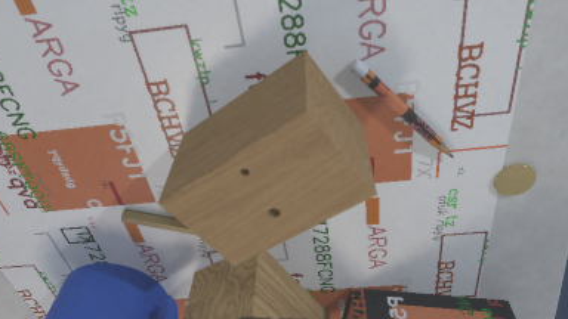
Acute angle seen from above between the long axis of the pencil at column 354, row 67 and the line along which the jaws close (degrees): 40
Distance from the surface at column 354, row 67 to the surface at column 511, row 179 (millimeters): 129
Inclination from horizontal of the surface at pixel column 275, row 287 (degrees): 90
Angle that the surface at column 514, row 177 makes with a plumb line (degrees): 90
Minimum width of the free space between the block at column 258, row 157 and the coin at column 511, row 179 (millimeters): 92
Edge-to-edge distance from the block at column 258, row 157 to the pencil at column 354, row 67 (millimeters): 13
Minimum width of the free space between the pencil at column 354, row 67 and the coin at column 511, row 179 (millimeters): 34
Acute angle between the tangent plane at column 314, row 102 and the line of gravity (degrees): 0
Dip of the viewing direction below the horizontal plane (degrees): 53
